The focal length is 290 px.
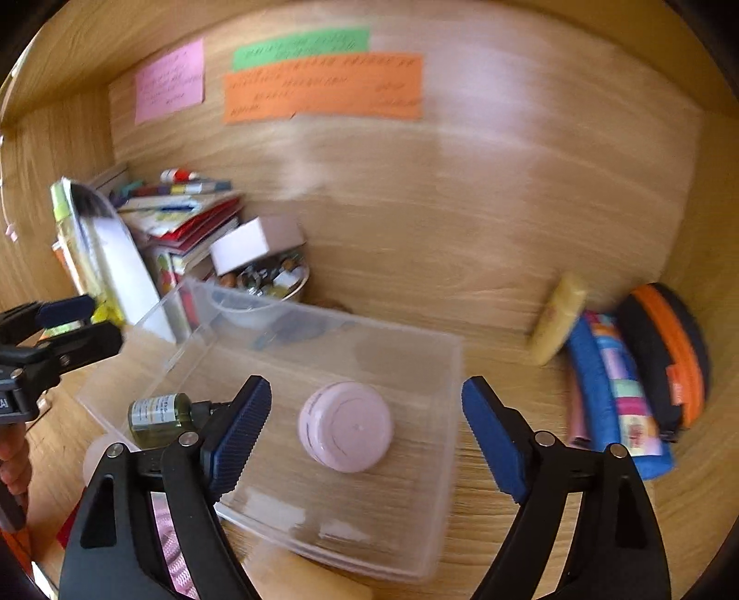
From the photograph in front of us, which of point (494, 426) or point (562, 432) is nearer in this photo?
point (494, 426)

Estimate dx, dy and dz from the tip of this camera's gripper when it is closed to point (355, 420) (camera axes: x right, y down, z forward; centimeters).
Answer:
(-0.8, 3.5, 4.2)

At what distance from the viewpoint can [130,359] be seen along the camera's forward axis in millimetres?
178

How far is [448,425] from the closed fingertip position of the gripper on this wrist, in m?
0.06

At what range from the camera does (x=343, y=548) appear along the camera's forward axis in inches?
5.53

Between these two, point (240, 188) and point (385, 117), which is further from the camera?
point (240, 188)

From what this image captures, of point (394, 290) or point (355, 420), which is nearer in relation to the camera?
point (355, 420)

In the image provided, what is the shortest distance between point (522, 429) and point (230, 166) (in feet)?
1.14

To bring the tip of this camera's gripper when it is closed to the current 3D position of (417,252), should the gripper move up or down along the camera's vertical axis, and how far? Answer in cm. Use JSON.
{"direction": "up", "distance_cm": 9.3}

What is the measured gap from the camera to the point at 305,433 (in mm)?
162

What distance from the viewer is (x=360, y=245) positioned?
11.70 inches

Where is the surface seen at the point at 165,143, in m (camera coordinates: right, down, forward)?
(-0.265, -0.217, 0.262)

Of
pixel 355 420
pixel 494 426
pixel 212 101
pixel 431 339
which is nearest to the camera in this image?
pixel 494 426

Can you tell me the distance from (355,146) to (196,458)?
0.861ft

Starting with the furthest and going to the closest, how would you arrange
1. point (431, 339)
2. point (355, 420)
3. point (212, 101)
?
point (212, 101) → point (431, 339) → point (355, 420)

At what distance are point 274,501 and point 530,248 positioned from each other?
0.32 metres

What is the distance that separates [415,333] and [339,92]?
0.22 meters

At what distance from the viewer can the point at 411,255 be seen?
0.951ft

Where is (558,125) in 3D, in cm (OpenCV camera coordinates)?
(17.0, -16.1, 17.0)

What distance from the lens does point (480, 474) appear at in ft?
0.60

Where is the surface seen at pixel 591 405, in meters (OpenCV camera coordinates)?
(0.189, 0.082, 0.173)

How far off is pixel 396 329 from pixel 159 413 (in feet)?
0.62

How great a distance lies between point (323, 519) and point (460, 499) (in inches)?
3.95

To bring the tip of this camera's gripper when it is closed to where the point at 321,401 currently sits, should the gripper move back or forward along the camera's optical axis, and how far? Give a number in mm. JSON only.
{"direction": "forward", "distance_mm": 39}

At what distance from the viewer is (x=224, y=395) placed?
0.23 metres

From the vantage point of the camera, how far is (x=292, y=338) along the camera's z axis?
9.71 inches

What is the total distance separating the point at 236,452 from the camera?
0.243 feet
